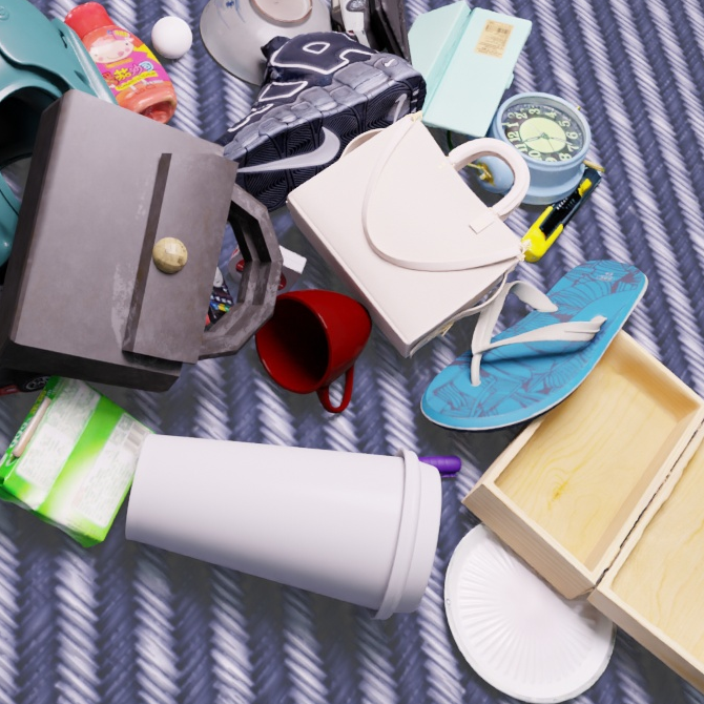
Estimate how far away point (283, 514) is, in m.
0.67
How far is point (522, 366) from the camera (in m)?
0.86
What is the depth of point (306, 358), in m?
0.80
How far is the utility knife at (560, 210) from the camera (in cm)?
102.4
